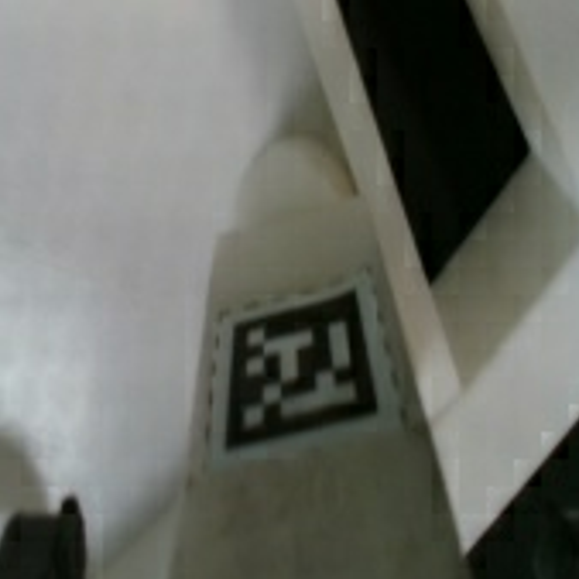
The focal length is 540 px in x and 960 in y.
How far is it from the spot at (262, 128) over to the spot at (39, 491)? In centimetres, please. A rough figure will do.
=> 9
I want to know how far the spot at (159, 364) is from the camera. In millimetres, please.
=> 142
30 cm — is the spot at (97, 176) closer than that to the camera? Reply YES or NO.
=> YES
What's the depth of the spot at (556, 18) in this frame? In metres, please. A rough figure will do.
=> 0.10
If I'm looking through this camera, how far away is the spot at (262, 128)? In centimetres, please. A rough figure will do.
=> 13
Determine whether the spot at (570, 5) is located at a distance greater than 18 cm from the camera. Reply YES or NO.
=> NO
